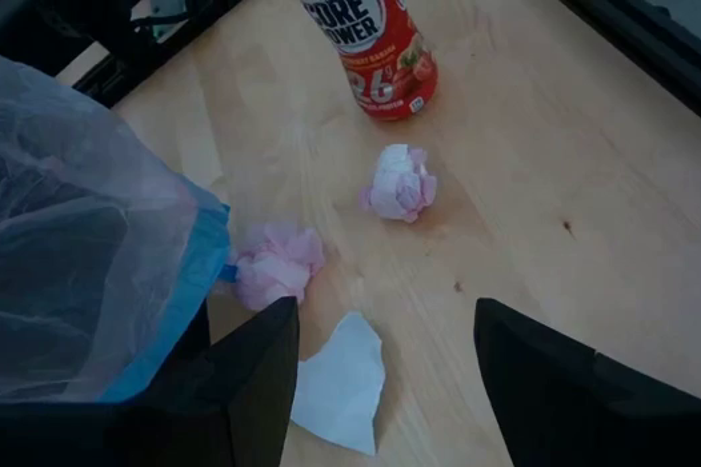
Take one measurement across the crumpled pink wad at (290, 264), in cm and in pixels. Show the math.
Actual size: about 6.4 cm
Opposite edges: (238, 268), (323, 263)
Size in pixels = sqrt((323 - 238)^2 + (268 - 263)^2) = 85 px
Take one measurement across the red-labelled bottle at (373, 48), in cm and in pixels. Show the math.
Actual size: about 5.9 cm
Opposite edges: (342, 66), (414, 25)
Size in pixels = sqrt((414 - 342)^2 + (66 - 25)^2) = 83 px
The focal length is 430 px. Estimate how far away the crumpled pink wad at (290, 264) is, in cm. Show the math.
Distance from the camera = focal length * actual size / size in pixels = 430 * 6.4 / 85 = 32.4 cm
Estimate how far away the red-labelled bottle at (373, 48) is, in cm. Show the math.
Distance from the camera = focal length * actual size / size in pixels = 430 * 5.9 / 83 = 30.6 cm
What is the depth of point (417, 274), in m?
0.302
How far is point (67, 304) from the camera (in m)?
0.208
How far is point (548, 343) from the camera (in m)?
0.076
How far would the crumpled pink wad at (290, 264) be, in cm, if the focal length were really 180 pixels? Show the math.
Distance from the camera = focal length * actual size / size in pixels = 180 * 6.4 / 85 = 13.6 cm
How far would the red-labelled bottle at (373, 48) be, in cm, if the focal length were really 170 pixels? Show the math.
Distance from the camera = focal length * actual size / size in pixels = 170 * 5.9 / 83 = 12.1 cm
